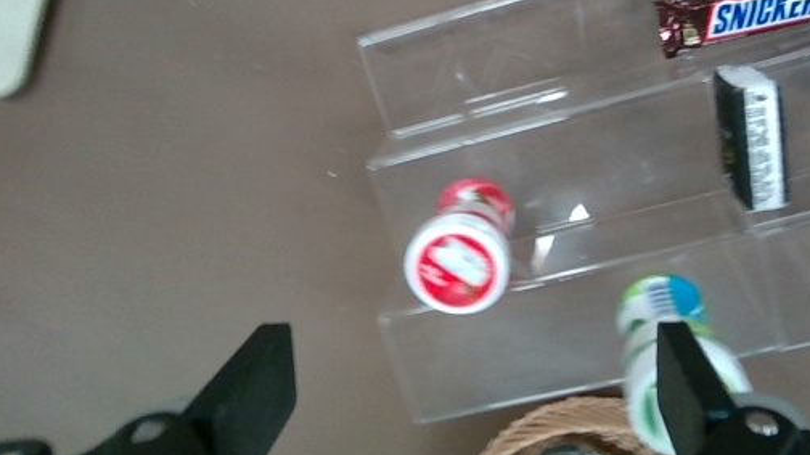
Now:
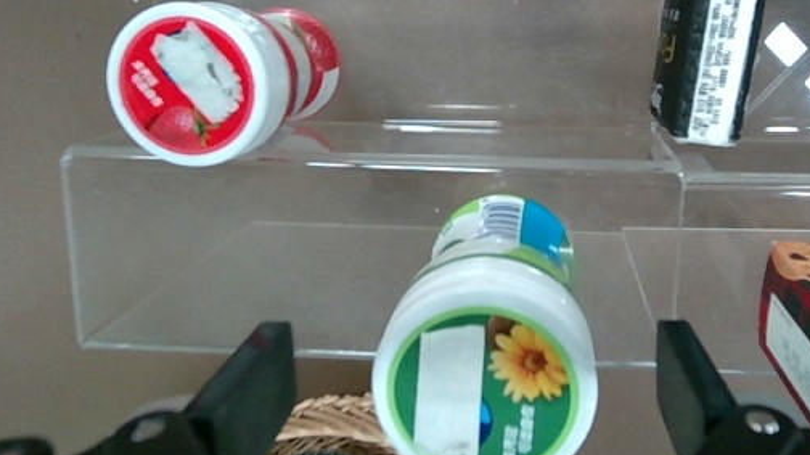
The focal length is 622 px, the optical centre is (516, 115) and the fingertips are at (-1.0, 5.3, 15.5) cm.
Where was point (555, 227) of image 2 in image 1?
[690, 291]
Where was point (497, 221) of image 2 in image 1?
[658, 300]
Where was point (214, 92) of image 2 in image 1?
[472, 270]
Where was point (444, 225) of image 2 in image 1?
[621, 303]
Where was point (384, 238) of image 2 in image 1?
[585, 317]
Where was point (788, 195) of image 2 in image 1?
out of view
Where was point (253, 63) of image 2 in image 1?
[491, 249]
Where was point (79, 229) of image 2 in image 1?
[400, 357]
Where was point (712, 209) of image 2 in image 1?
[784, 247]
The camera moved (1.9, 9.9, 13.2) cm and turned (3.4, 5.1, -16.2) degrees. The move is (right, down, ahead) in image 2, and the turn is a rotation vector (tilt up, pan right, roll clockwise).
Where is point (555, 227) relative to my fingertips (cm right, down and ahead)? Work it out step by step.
Same point in image 1: (690, 291)
Lens distortion: small
Without the rotation = (690, 291) rotated by (-3.4, -5.1, 16.2) degrees = (574, 362)
Parallax in y = 362 - 227 = 135 px
Pixels from centre = 362 - 115 = 247 px
Depth = (focal length * move down - pixels from centre * move ahead) / parallax = (622 * 9.9 - 247 * 13.2) / 135 = (6157.8 - 3260.4) / 135 = 2897.4 / 135 = 21.5 cm
Right of the camera = (x - centre x) * depth / focal length = (555 - 516) * 21.5 / 622 = 1.3 cm
Down from the camera = (y - centre y) * depth / focal length = (227 - 115) * 21.5 / 622 = 3.9 cm
Offset = (right, down, depth) - fingertips = (1.3, 3.9, 21.5) - (-1.0, 5.3, 15.5) = (2.3, -1.4, 6.0) cm
Between the fingers? no
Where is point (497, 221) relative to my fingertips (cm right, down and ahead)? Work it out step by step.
Same point in image 1: (658, 300)
Lens distortion: small
Without the rotation = (658, 300) rotated by (-3.4, -5.1, 16.2) degrees = (541, 363)
Parallax in y = 363 - 221 = 142 px
Pixels from centre = 363 - 115 = 248 px
Depth = (focal length * move down - pixels from centre * move ahead) / parallax = (622 * 9.9 - 248 * 13.2) / 142 = (6157.8 - 3273.6) / 142 = 2884.2 / 142 = 20.3 cm
Right of the camera = (x - centre x) * depth / focal length = (497 - 516) * 20.3 / 622 = -0.6 cm
Down from the camera = (y - centre y) * depth / focal length = (221 - 115) * 20.3 / 622 = 3.5 cm
Offset = (right, down, depth) - fingertips = (-0.6, 3.5, 20.3) - (-1.0, 5.3, 15.5) = (0.4, -1.8, 4.8) cm
Between the fingers? no
